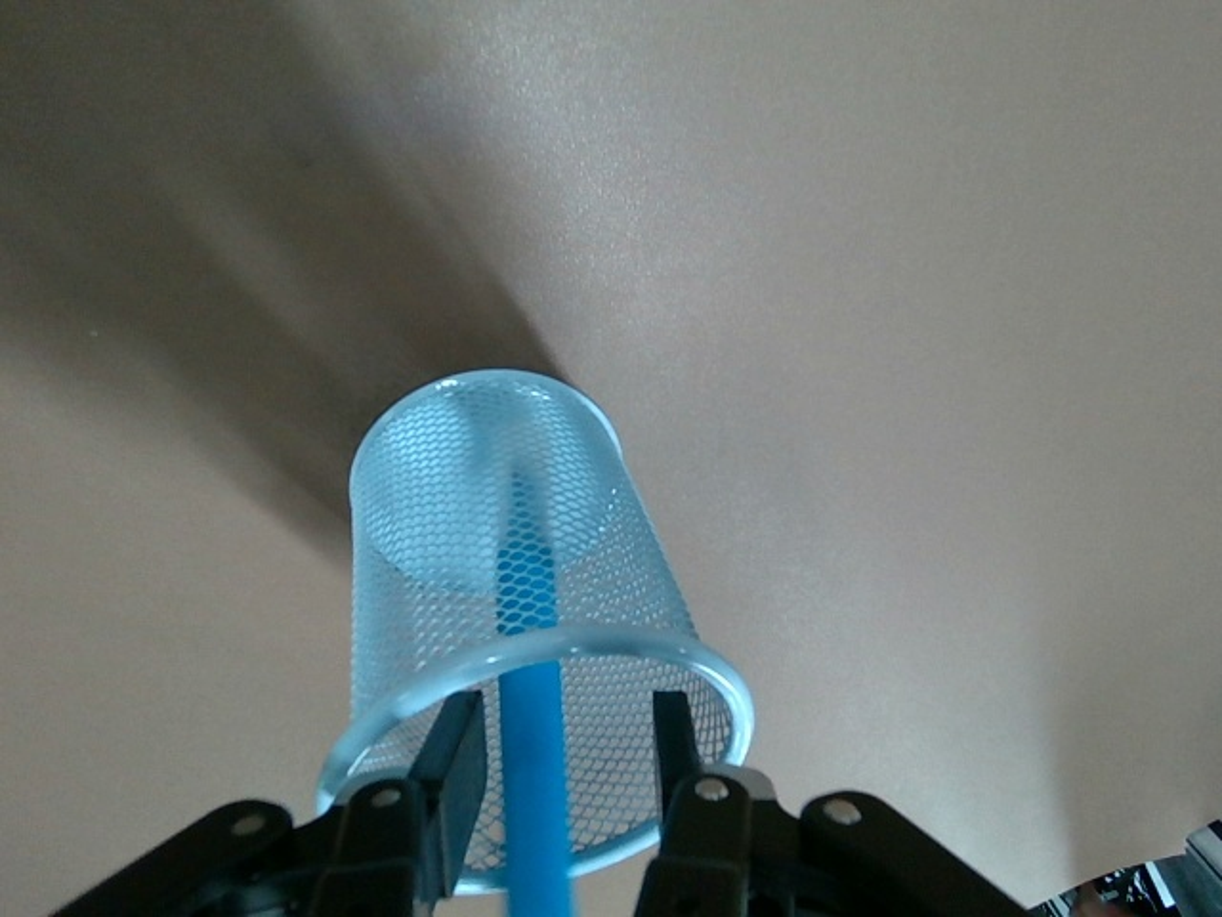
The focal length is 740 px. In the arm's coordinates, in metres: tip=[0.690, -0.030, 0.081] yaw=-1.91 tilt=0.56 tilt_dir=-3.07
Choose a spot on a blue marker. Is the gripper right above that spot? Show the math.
Blue marker: at (526, 767)
Spot straight below the gripper: (514, 512)
Offset right in the image ~ -0.011 m
Offset up in the image ~ 0.011 m (as if seen from straight overhead; perspective puts the point's pixel below the landing spot)
Image right, in the arm's axes = (cos(yaw), sin(yaw)) = (cos(-1.91), sin(-1.91)) = (-0.333, -0.943)
Image up, in the arm's axes = (-sin(yaw), cos(yaw)) = (0.943, -0.333)
Move = offset right * image right + offset up * image up = -0.011 * (-0.333, -0.943) + 0.011 * (0.943, -0.333) = (0.014, 0.007) m
Goal = tip + move = (0.690, -0.030) + (0.014, 0.007) = (0.704, -0.023) m
Distance to move = sqrt(0.014**2 + 0.007**2) = 0.016 m
Lined up (within 0.02 m)? 0.016 < 0.02, so yes
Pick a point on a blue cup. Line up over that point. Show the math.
Blue cup: at (501, 575)
Spot straight below the gripper: (514, 512)
Offset right in the image ~ -0.011 m
Offset up in the image ~ 0.048 m (as if seen from straight overhead; perspective puts the point's pixel below the landing spot)
Image right, in the arm's axes = (cos(yaw), sin(yaw)) = (cos(-1.91), sin(-1.91)) = (-0.333, -0.943)
Image up, in the arm's axes = (-sin(yaw), cos(yaw)) = (0.943, -0.333)
Move = offset right * image right + offset up * image up = -0.011 * (-0.333, -0.943) + 0.048 * (0.943, -0.333) = (0.049, -0.006) m
Goal = tip + move = (0.690, -0.030) + (0.049, -0.006) = (0.739, -0.036) m
Distance to move = sqrt(0.049**2 + (-0.006)**2) = 0.049 m
Lined up to begin with (within 0.02 m)? 0.049 >= 0.02, so no
